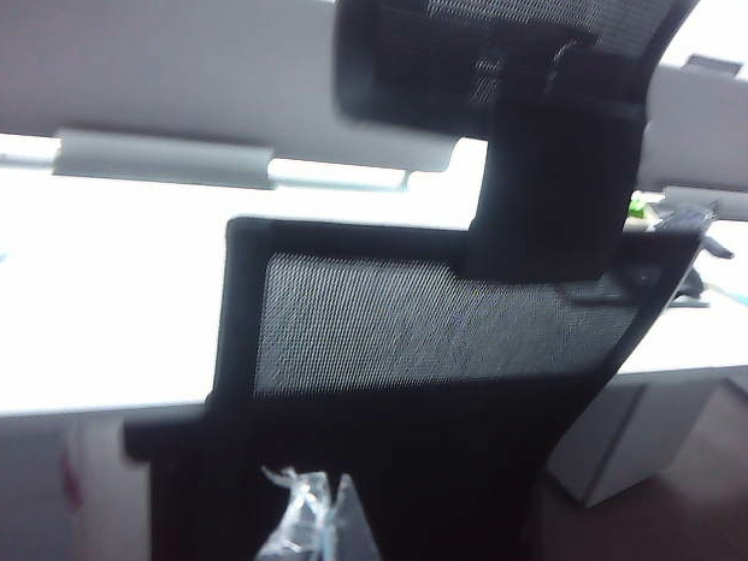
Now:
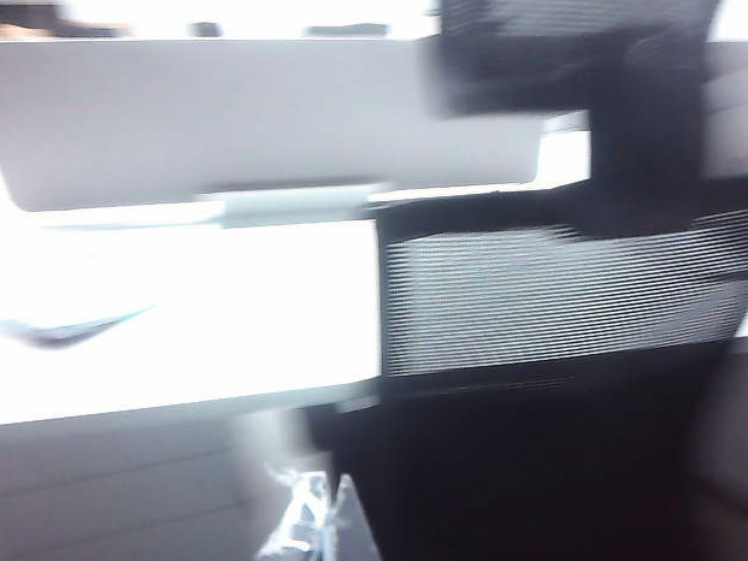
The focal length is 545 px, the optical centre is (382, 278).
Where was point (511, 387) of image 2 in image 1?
[361, 410]
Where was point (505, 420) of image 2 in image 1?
[349, 441]
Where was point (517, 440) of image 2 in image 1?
[358, 459]
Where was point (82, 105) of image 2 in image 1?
out of view
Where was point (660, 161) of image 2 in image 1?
[555, 218]
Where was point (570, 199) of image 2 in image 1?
[458, 242]
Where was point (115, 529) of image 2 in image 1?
out of view
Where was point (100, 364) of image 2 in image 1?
out of view
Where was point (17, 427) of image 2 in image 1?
out of view
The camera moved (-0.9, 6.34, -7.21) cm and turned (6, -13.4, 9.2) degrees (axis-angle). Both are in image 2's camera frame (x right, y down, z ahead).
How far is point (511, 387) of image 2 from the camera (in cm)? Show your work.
In image 1: (361, 410)
Lens distortion: small
Corrected for the turn = (361, 410) rotated by (-6, 13.4, -9.2) degrees = (518, 467)
Disparity in y = 467 - 387 = 80 px
Pixels from centre = 467 - 278 = 189 px
Depth = (focal length * move down - pixels from centre * move ahead) / disparity = (545 * 6.34 - 189 * (-7.21)) / 80 = (3455.3 - (-1362.69)) / 80 = 4817.99 / 80 = 60.2 cm
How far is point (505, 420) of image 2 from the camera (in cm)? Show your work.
In image 1: (349, 441)
Lens distortion: small
Corrected for the turn = (349, 441) rotated by (-6, 13.4, -9.2) degrees = (511, 502)
Disparity in y = 502 - 420 = 82 px
Pixels from centre = 502 - 278 = 224 px
Depth = (focal length * move down - pixels from centre * move ahead) / disparity = (545 * 6.34 - 224 * (-7.21)) / 82 = (3455.3 - (-1615.04)) / 82 = 5070.34 / 82 = 61.8 cm
